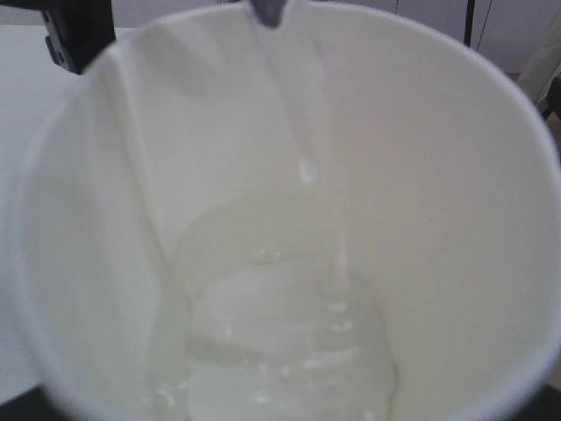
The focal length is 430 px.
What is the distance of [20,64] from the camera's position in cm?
43.7

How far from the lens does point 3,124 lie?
1.166 feet

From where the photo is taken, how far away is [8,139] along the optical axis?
339 mm
